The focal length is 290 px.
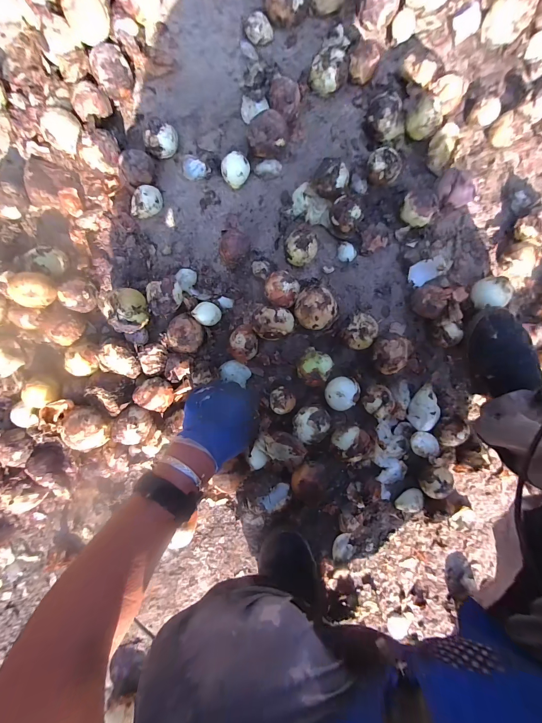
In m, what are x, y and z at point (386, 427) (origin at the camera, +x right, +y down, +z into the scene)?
(0.214, 0.121, 0.532)

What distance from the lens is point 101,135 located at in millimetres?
439

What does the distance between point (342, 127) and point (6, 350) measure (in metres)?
0.693

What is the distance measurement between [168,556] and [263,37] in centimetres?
92.2

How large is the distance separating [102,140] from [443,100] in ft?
1.876

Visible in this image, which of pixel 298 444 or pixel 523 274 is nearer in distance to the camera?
pixel 298 444

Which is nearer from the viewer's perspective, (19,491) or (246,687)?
(246,687)

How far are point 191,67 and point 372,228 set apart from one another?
0.418 metres

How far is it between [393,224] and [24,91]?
0.649 m

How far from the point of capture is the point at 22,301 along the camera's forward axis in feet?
1.380

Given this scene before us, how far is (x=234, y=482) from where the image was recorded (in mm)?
470

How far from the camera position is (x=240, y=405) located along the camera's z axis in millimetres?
401

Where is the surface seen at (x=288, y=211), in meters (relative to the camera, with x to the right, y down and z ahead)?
(0.030, -0.264, 0.505)

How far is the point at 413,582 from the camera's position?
55.0 centimetres

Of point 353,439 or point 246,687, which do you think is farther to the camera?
point 353,439

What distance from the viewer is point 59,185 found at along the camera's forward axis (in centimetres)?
47.3

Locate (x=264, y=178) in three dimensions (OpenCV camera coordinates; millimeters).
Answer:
(-12, -326, 512)

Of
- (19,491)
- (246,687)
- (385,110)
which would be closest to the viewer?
(246,687)

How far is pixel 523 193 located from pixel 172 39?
2.269 feet

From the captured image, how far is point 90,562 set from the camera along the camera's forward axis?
0.257 m

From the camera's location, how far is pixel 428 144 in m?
0.525

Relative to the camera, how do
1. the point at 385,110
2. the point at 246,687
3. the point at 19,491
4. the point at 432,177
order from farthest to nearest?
the point at 432,177 → the point at 385,110 → the point at 19,491 → the point at 246,687

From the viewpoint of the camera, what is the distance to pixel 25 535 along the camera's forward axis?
481 millimetres
